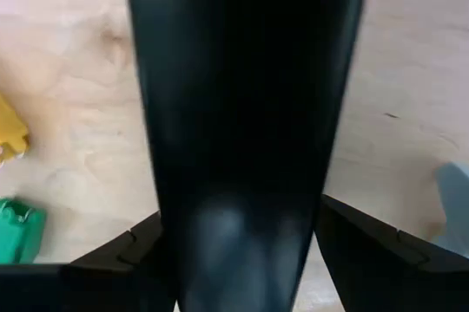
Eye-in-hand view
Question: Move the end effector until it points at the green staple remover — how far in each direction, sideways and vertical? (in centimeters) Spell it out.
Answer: Ten centimetres to the left, one centimetre down

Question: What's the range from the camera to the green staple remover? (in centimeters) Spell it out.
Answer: Eleven centimetres

